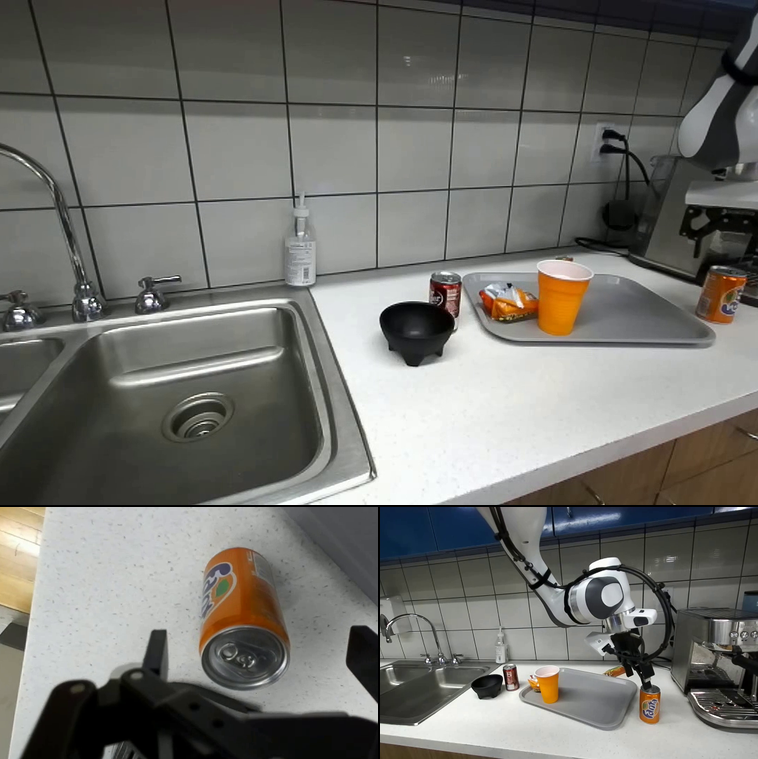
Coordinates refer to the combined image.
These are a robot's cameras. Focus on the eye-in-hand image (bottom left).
When the Fanta at (245, 609) and the counter at (118, 556) are compared by distance to the camera, the closer is the Fanta.
Side to side, the width of the Fanta at (245, 609) is about 53 mm.
